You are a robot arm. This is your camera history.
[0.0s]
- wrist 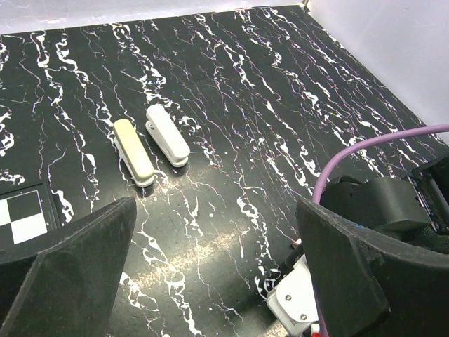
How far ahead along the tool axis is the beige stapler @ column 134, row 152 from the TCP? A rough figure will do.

201 mm

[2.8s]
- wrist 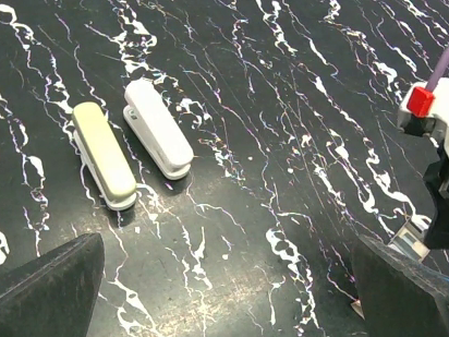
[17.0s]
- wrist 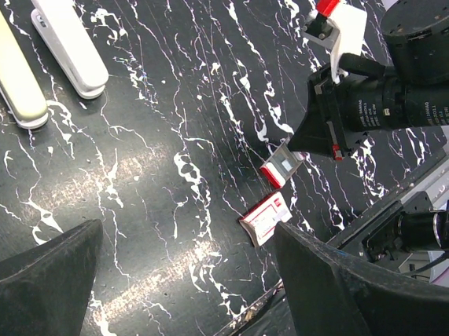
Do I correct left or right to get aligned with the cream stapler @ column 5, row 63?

left

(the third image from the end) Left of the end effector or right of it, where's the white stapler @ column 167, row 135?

left

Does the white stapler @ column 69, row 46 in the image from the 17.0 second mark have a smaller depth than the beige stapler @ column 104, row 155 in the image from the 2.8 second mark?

yes

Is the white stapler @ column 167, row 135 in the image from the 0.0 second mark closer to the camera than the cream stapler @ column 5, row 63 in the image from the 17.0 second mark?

no

